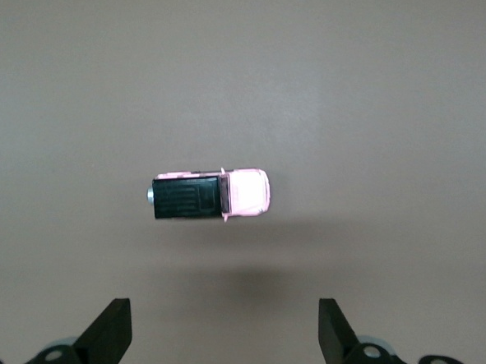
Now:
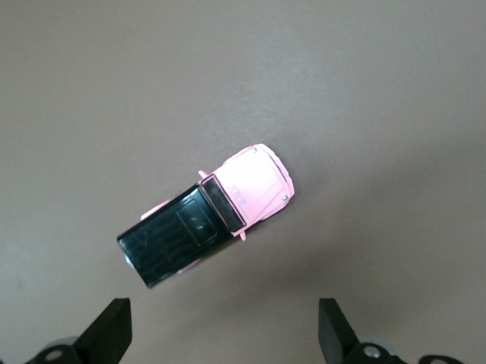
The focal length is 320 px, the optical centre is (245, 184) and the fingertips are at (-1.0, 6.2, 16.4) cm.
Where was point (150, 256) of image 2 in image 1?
[167, 201]
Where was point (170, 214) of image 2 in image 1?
[193, 184]
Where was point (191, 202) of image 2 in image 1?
[209, 184]
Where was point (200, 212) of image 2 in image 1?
[211, 192]
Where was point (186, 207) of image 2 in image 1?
[205, 185]
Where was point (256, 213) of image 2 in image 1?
[239, 209]
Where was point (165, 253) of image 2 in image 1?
[177, 204]
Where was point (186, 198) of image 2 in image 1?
[207, 180]
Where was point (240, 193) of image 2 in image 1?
[237, 193]
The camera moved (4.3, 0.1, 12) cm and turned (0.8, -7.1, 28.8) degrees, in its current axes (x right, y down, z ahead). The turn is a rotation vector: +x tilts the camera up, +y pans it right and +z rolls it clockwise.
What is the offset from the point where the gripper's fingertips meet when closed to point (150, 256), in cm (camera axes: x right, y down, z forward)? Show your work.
Match in image 1: (167, 201)
Lens distortion: small
With the camera's turn undone = (167, 201) rotated by (-0.8, 7.1, -28.8) degrees = (225, 230)
Parallax in x = 225 - 150 = 75 px
Pixels from centre = 225 - 245 = -20 px
Depth = (focal length * move right - pixels from centre * move ahead) / parallax = (320 * 4.3 - (-20) * 12) / 75 = (1376 - (-240)) / 75 = 1616 / 75 = 21.5 cm
Right of the camera = (x - centre x) * depth / focal length = (150 - 245) * 21.5 / 320 = -6.4 cm
Down from the camera = (y - centre y) * depth / focal length = (256 - 184) * 21.5 / 320 = 4.8 cm
From the fingertips = (right, down, depth) - fingertips = (-6.4, 4.8, 21.5) - (-1.0, 6.2, 16.4) = (-5.4, -1.4, 5.1) cm
Between the fingers? no
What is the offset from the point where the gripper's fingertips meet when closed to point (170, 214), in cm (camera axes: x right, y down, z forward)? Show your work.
Match in image 1: (193, 184)
Lens distortion: small
With the camera's turn undone = (193, 184) rotated by (-0.8, 7.1, -28.8) degrees = (239, 203)
Parallax in x = 239 - 170 = 69 px
Pixels from centre = 239 - 245 = -6 px
Depth = (focal length * move right - pixels from centre * move ahead) / parallax = (320 * 4.3 - (-6) * 12) / 69 = (1376 - (-72)) / 69 = 1448 / 69 = 21.0 cm
Right of the camera = (x - centre x) * depth / focal length = (170 - 245) * 21.0 / 320 = -4.9 cm
Down from the camera = (y - centre y) * depth / focal length = (214 - 184) * 21.0 / 320 = 2.0 cm
From the fingertips = (right, down, depth) - fingertips = (-4.9, 2.0, 21.0) - (-1.0, 6.2, 16.4) = (-3.9, -4.2, 4.6) cm
Between the fingers? no
